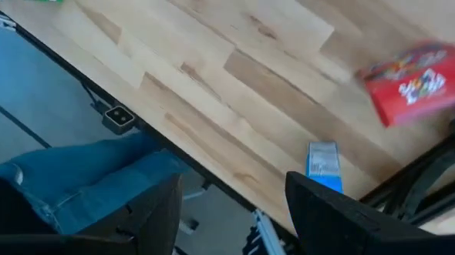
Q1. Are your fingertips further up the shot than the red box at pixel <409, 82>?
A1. No.

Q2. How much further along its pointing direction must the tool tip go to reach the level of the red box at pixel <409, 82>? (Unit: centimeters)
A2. Roughly 13 cm.

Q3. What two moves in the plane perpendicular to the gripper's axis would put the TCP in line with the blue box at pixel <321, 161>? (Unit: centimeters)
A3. Right: 13 cm / down: 9 cm.

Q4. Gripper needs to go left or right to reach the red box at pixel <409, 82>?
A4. Right!

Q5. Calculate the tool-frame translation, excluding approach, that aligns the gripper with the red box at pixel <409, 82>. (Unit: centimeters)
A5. Right: 16 cm / up: 3 cm.

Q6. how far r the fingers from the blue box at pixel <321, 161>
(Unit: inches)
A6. 10 in.

